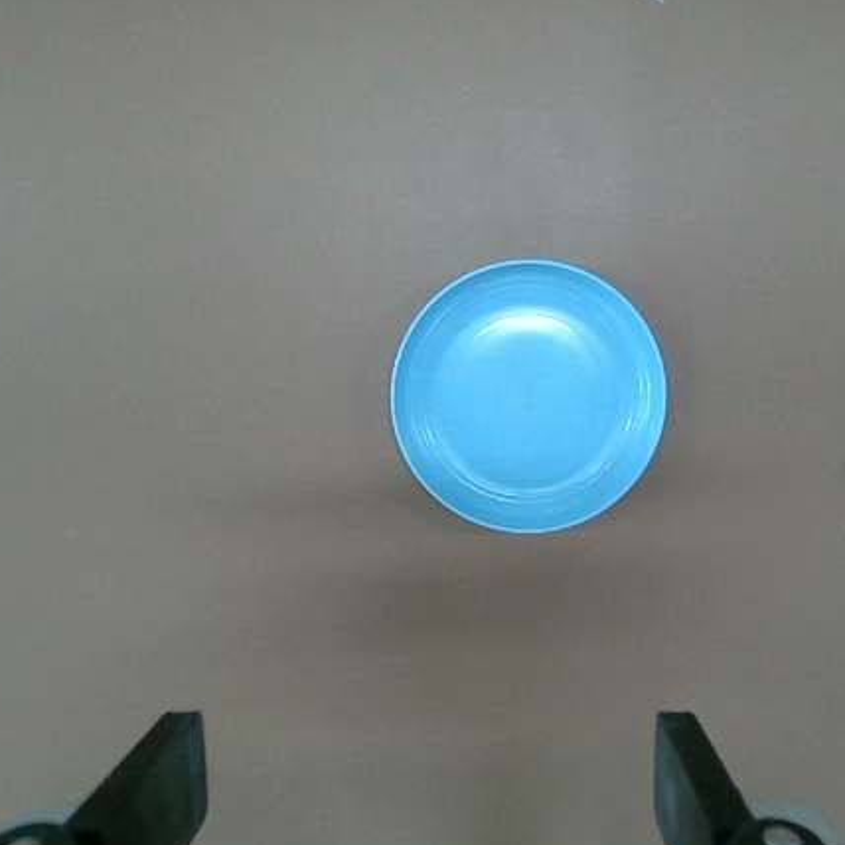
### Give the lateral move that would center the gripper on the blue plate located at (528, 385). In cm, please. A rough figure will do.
4 centimeters to the right

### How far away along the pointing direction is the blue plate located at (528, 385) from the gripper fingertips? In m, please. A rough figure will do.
0.41 meters

